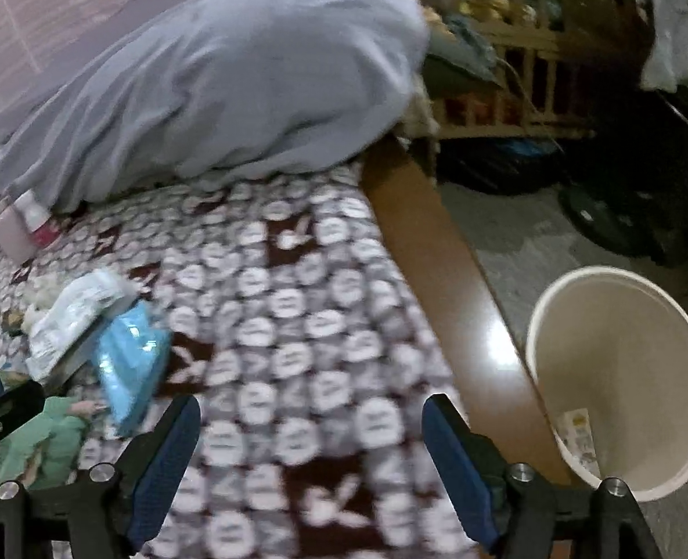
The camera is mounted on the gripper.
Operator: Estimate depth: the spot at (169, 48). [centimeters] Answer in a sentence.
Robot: In this image, the depth of the spot at (169, 48) is roughly 28.3 cm.
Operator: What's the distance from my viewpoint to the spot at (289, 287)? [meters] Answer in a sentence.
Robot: Looking through the camera, the spot at (289, 287) is about 0.276 m away.
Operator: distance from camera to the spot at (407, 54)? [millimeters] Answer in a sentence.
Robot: The spot at (407, 54) has a depth from the camera of 309 mm.
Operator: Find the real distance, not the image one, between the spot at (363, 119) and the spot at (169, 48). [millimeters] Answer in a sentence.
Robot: The 3D distance between the spot at (363, 119) and the spot at (169, 48) comes to 217 mm.
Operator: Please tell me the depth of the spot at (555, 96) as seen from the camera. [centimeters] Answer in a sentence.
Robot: The spot at (555, 96) sits 82.1 cm from the camera.
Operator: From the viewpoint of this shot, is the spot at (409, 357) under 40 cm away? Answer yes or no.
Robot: Yes.
